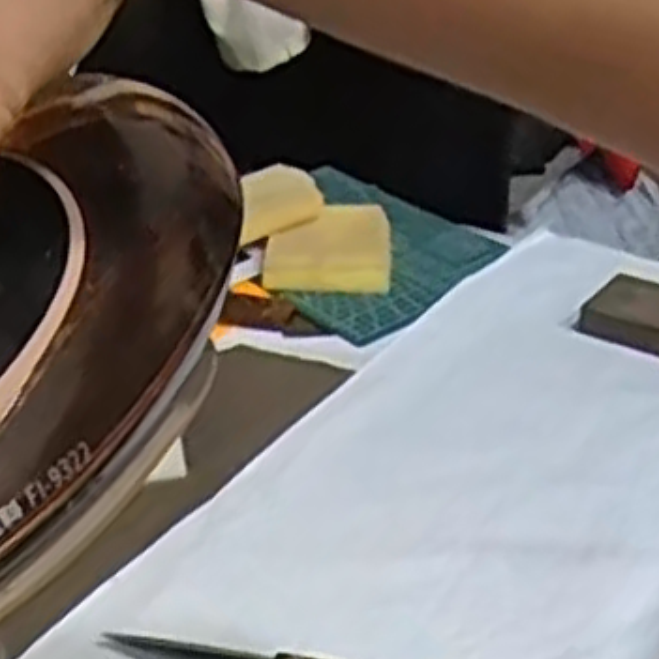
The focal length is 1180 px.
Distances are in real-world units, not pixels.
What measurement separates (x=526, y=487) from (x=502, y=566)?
0.072m

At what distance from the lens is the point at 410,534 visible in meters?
0.765

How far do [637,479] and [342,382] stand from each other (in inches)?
9.73

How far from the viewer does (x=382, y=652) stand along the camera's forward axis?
668 millimetres

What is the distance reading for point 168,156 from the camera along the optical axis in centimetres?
39.1

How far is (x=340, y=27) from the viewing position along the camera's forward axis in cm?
30.9

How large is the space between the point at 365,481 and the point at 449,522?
2.80 inches

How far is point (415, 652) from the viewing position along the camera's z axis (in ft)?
2.185

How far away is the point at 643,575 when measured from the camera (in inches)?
27.46

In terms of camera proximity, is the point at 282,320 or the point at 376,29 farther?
the point at 282,320

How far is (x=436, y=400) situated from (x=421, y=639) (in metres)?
0.237

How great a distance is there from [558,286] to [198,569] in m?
0.443

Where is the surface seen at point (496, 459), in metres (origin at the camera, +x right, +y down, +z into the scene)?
(0.114, 0.089, 0.812)

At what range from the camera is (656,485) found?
0.781 m

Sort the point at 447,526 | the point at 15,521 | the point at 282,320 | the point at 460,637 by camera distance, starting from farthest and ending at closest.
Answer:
the point at 282,320 > the point at 447,526 > the point at 460,637 > the point at 15,521

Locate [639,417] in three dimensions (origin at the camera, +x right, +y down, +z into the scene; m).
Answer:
(0.220, 0.063, 0.854)

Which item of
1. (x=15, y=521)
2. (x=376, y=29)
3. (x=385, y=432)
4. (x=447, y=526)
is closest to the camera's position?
(x=15, y=521)

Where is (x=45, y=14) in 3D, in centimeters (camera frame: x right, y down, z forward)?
(-6.1, -6.8, 25.4)

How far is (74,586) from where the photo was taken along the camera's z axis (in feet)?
2.693

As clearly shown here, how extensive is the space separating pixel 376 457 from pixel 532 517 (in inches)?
4.75

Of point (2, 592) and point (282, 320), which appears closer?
point (2, 592)

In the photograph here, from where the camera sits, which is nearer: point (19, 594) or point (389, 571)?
point (19, 594)

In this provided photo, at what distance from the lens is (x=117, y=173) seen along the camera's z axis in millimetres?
381
